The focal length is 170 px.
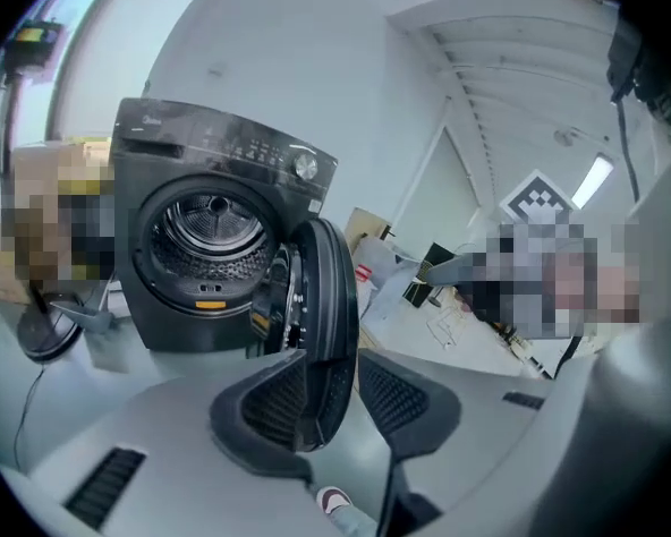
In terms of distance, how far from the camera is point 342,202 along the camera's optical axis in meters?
1.426

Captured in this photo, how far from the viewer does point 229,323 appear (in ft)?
1.888

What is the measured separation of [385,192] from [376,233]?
44.9 centimetres

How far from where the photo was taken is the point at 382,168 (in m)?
1.431

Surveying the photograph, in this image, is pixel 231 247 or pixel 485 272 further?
pixel 231 247

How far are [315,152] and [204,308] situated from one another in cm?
61.6

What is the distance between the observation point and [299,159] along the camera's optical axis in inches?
15.33

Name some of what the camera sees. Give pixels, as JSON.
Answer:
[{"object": "door", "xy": [324, 283]}]

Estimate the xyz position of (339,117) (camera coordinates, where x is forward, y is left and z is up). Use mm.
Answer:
(986, -34, 1075)

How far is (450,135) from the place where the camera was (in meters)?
1.820

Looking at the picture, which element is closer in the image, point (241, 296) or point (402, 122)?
point (241, 296)

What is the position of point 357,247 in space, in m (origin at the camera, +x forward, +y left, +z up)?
(1.778, -0.232, 0.220)

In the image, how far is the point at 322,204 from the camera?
0.518 metres

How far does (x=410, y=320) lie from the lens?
2.203 m

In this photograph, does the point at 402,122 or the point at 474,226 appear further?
the point at 474,226

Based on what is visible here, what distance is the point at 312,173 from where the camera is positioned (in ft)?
1.406

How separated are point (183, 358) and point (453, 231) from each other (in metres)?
4.535

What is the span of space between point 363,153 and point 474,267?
56.78 inches
